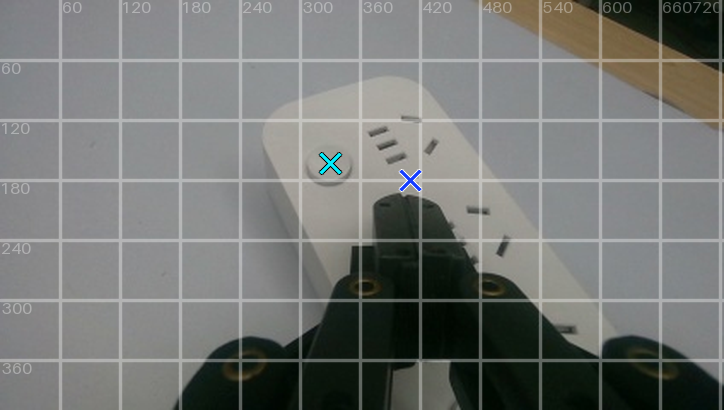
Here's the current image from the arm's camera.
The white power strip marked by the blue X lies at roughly 12.4 centimetres from the camera.
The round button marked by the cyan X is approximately 1.4 centimetres in width.
